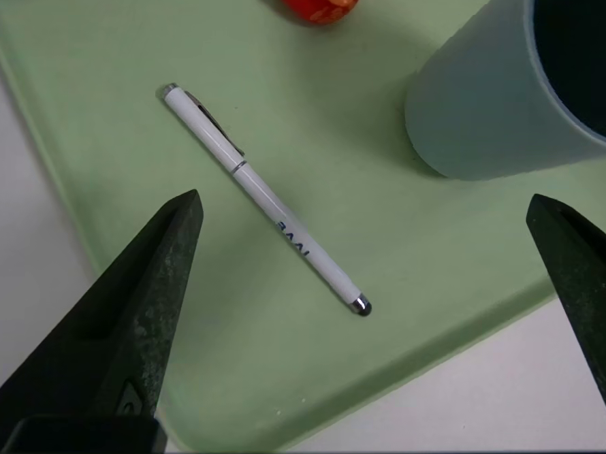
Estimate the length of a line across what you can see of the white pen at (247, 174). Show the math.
True span: about 14.0 cm
Opposite edges: (167, 85), (369, 312)
Span in pixels = sqrt((369 - 167)^2 + (312 - 85)^2) = 304 px
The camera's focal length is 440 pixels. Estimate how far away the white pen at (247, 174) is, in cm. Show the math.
Depth = focal length * true span / span in pixels = 440 * 14.0 / 304 = 20.3 cm
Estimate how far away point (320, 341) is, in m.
0.21
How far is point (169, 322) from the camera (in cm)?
9.5
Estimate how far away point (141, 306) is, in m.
0.08
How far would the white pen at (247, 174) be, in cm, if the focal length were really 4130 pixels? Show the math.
Depth = focal length * true span / span in pixels = 4130 * 14.0 / 304 = 190.2 cm
